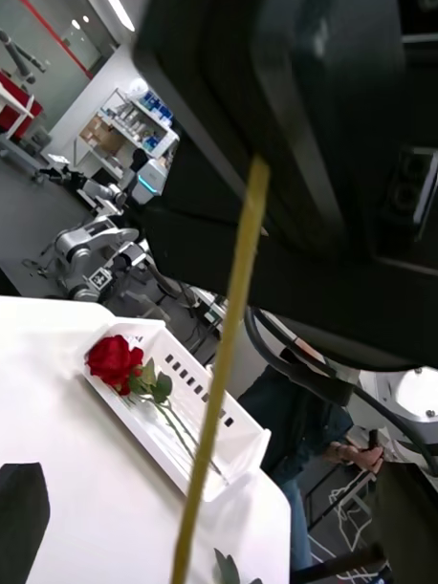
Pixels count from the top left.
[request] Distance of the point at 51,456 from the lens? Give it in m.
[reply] 0.48
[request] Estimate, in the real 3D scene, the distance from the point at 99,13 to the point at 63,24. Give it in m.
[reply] 0.55
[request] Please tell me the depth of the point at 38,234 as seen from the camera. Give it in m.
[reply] 3.53
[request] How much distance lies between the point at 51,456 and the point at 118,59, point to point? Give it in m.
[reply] 6.43
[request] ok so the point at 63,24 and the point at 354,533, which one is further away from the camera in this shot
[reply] point at 63,24
